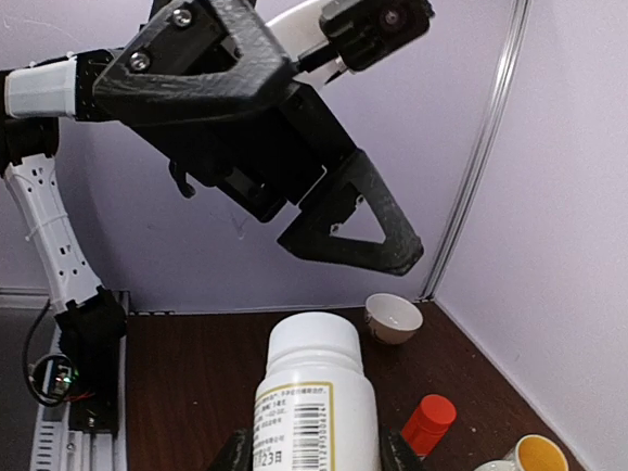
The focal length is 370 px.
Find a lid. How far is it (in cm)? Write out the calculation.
Location: (324, 331)
Edge pixels: (269, 341), (358, 337)
Span in pixels = √((358 - 269)² + (341 - 337)²) = 89 px
Real span ≈ 2.5 cm
Depth = focal length × real span / span in pixels = 370 × 2.5 / 89 = 10.4 cm
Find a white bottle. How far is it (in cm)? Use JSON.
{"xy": [318, 465], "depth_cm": 6.7}
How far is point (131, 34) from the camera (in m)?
0.45
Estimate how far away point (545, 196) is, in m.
0.63
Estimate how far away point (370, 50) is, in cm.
16.1
